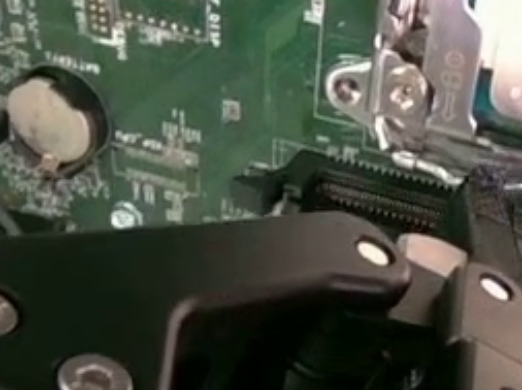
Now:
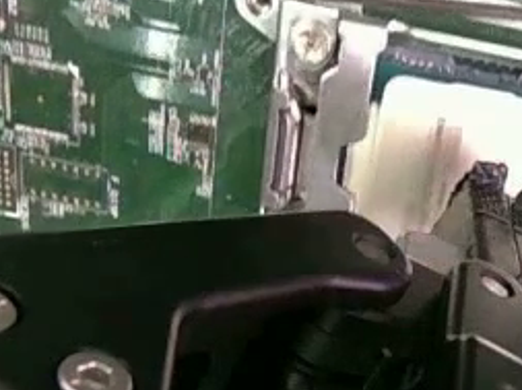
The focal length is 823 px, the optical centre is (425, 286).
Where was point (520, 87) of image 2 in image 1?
out of view
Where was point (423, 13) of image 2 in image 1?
out of view
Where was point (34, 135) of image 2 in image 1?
out of view
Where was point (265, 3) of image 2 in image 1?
out of view
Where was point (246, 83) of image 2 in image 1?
out of view
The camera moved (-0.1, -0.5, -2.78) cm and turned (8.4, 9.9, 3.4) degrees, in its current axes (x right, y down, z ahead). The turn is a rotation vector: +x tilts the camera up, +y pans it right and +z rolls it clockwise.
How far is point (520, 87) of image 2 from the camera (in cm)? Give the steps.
Match in image 1: out of view, so can't triangulate
Depth by eye ~ 16.0 cm
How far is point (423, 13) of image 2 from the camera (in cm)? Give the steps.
Match in image 1: out of view, so can't triangulate
Depth by eye ~ 15.8 cm
